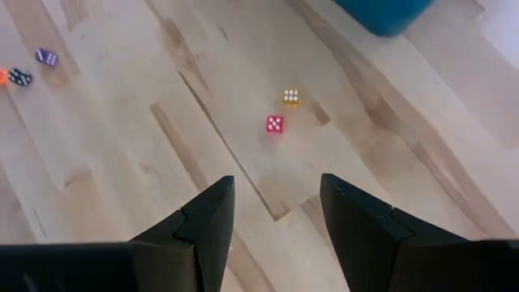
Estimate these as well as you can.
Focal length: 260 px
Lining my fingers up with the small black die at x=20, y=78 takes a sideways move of eleven inches to the left.
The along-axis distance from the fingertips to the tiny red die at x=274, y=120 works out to five inches.
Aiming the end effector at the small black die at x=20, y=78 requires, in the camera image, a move up.
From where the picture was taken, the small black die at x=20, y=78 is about eleven inches away.
